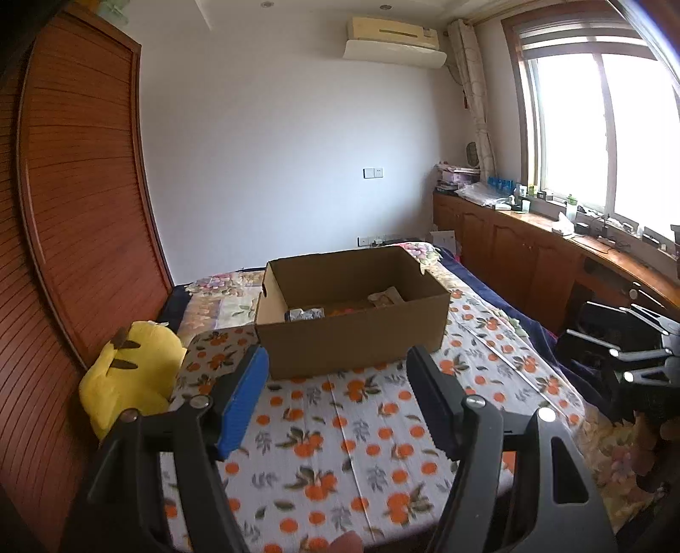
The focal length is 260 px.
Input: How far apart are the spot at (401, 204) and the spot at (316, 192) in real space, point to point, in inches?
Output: 30.2 in.
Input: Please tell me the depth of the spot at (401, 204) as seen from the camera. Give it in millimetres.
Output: 2229 mm.
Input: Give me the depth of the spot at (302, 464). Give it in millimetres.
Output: 274 mm.
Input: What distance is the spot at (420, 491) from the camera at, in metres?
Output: 0.224 m.
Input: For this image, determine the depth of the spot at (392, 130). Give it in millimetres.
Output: 1920 mm.
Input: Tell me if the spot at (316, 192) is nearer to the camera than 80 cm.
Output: Nope.
